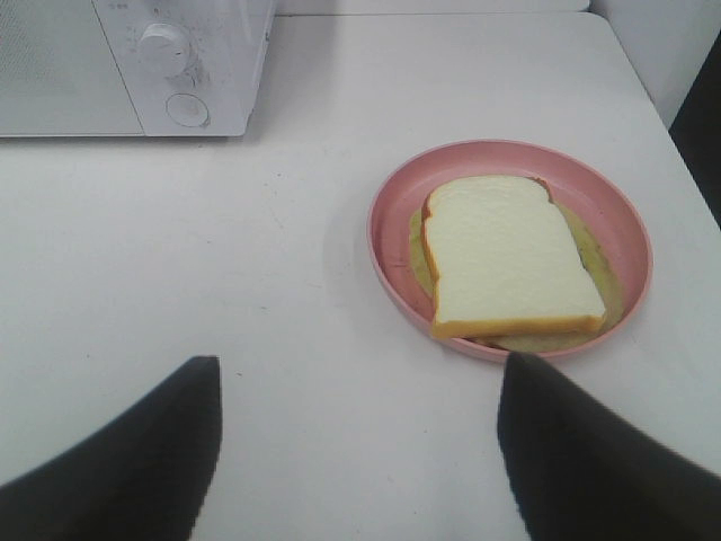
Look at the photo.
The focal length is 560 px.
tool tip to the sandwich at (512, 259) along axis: 24.7 centimeters
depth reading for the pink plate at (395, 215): 45.6 centimeters
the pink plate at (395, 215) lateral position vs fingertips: 3.6 centimeters to the right
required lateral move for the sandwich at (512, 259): right
